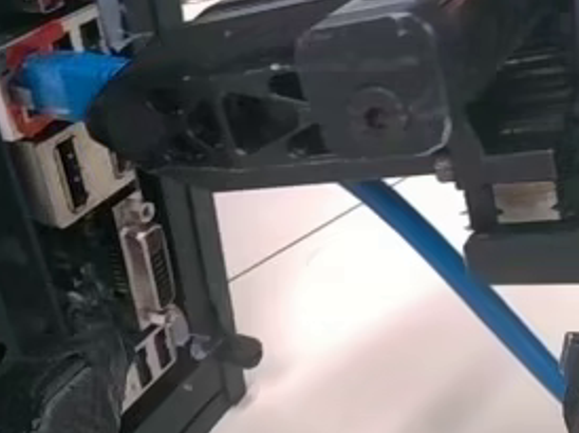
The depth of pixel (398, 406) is 24.3 centimetres.
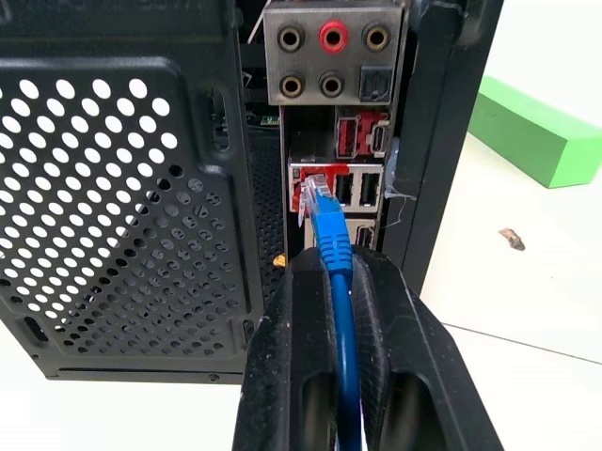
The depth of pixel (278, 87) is 10.2 centimetres.
